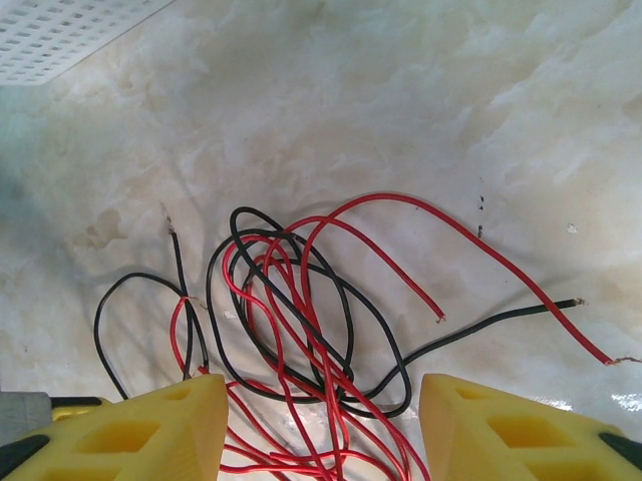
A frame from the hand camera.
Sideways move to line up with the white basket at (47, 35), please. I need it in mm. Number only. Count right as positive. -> -170
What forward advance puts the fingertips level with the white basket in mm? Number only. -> 207
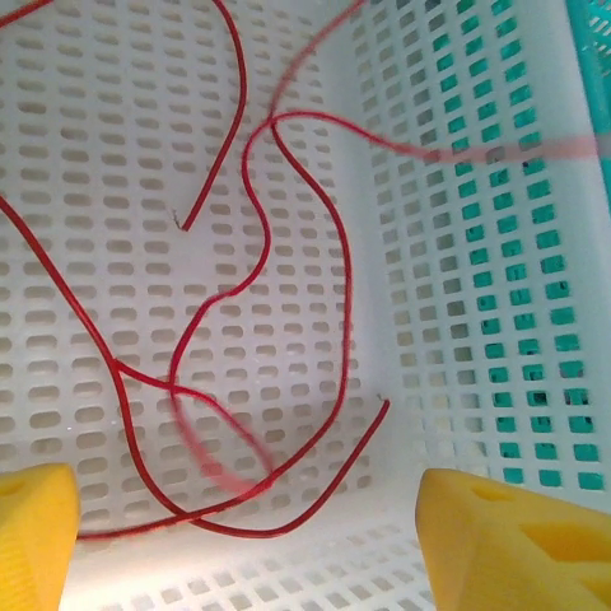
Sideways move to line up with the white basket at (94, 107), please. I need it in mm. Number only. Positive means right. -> -65
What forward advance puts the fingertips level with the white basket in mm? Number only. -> 158
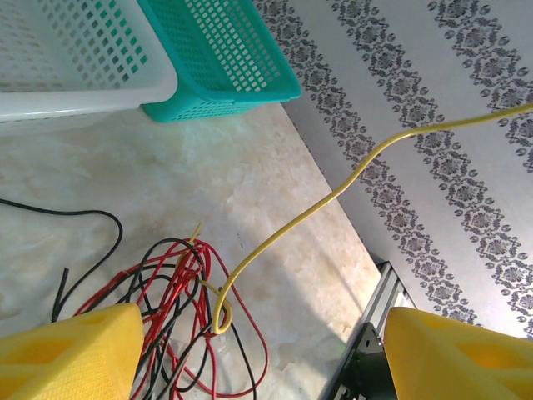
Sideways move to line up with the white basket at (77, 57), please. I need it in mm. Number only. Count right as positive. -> -194
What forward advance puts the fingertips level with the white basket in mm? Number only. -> 297
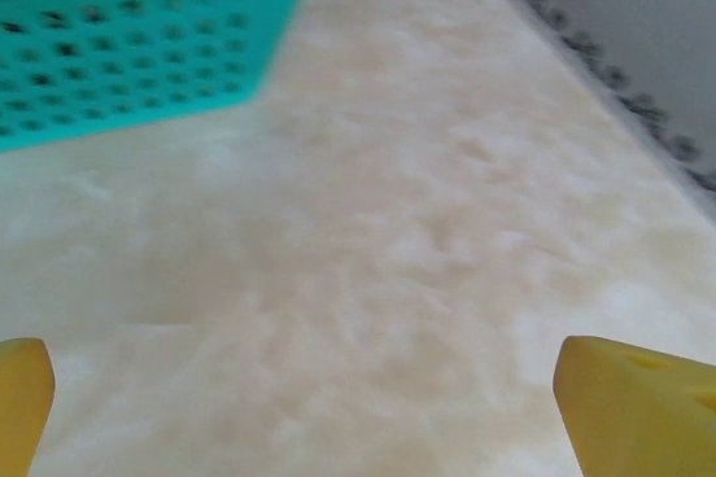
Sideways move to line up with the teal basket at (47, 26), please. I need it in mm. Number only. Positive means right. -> -71
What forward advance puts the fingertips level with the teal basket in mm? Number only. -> 76
